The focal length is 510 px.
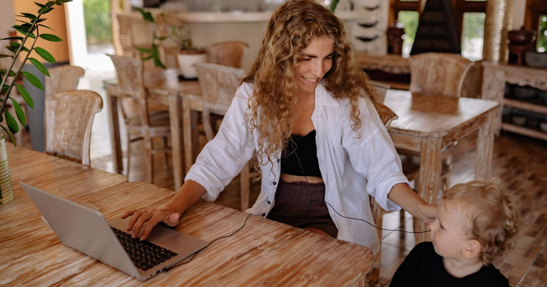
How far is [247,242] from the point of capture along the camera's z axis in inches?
47.9

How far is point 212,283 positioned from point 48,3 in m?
0.99

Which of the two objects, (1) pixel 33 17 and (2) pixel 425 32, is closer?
(1) pixel 33 17

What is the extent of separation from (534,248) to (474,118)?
0.76 metres

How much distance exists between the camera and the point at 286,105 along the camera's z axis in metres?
1.71

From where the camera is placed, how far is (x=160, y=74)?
390cm

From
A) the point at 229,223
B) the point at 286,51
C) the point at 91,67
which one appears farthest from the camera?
the point at 91,67

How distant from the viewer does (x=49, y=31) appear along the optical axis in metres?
5.78

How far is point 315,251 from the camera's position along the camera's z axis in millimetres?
1173

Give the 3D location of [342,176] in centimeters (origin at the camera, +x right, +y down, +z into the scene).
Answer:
(23, 11, 171)

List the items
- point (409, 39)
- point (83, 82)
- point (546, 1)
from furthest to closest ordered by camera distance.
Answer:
point (83, 82) > point (409, 39) > point (546, 1)

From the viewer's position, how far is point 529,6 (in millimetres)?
4926

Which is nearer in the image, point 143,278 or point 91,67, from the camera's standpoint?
point 143,278

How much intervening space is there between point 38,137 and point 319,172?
3167mm

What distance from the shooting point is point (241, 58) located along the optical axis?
4395 millimetres

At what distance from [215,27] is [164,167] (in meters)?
2.73

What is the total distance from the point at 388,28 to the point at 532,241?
11.2 feet

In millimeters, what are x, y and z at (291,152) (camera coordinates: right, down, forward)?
(62, 32, 1729)

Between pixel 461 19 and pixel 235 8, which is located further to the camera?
pixel 235 8

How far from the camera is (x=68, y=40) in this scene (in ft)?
28.7

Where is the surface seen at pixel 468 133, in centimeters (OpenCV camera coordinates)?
(99, -5, 260)

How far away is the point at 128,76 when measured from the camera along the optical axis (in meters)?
3.47

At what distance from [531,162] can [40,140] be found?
3.98 m
